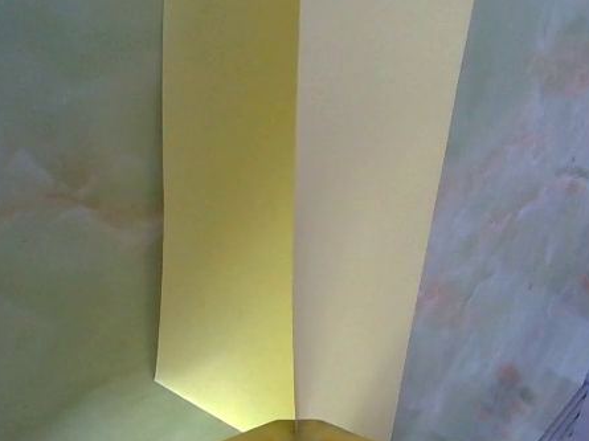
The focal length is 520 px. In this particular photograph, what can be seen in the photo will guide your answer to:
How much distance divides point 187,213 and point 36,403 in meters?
0.040

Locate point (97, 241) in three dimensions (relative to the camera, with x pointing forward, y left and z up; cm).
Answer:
(8.5, 3.2, -0.4)

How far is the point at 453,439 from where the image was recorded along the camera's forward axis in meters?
0.268

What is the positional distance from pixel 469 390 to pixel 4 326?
0.783 feet

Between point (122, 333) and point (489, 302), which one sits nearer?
point (122, 333)

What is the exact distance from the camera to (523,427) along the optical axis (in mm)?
405

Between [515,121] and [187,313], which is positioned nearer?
[187,313]

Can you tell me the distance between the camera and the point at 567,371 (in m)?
0.474

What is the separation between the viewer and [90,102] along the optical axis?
0.078 metres

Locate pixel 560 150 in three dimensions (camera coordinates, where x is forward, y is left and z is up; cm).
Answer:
(25.5, -13.0, 3.4)

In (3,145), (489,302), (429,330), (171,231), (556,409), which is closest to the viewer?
(3,145)

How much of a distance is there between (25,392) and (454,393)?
212mm

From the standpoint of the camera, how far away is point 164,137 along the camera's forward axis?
8.8 centimetres

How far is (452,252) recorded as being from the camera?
0.193 meters

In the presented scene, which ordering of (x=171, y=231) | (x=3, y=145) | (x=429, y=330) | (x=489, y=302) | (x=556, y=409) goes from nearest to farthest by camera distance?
1. (x=3, y=145)
2. (x=171, y=231)
3. (x=429, y=330)
4. (x=489, y=302)
5. (x=556, y=409)

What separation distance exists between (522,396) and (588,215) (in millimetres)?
135

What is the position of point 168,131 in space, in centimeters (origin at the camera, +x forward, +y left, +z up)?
(8.8, 2.1, 1.5)

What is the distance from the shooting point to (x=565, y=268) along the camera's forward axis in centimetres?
34.0

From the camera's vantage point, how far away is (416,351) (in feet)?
0.641

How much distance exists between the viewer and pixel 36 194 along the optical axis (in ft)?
0.248

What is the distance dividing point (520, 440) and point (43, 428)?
422mm

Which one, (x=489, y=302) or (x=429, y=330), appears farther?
(x=489, y=302)

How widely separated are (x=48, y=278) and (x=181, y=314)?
25 millimetres
